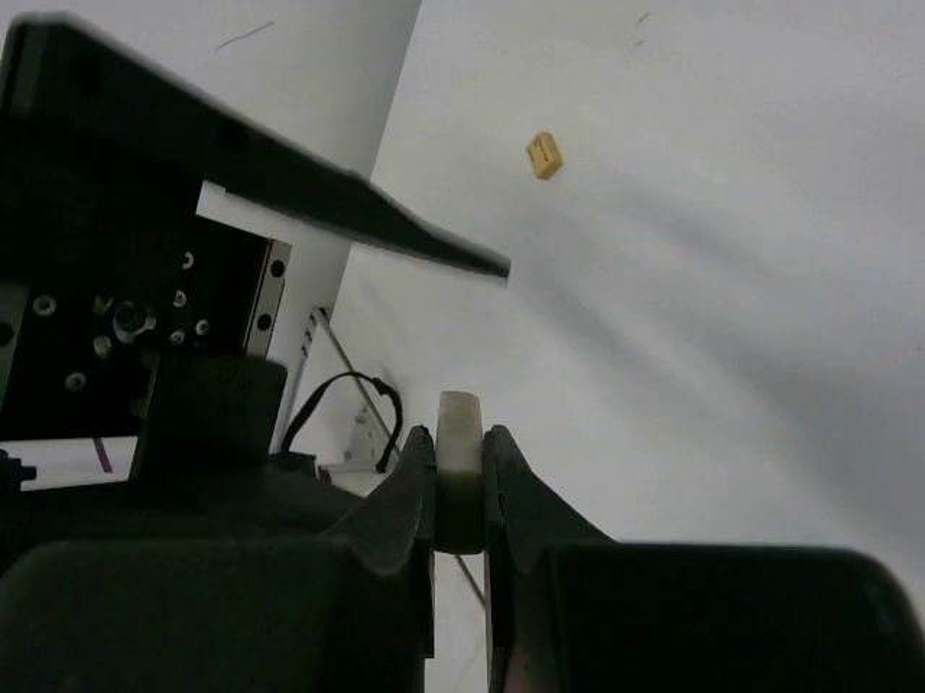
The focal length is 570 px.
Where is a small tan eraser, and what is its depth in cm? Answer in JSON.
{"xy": [545, 155], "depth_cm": 45.8}
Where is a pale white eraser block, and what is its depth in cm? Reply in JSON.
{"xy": [461, 465], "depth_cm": 12.3}
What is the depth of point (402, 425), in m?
0.661
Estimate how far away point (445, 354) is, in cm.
58.9
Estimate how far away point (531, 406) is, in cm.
48.3
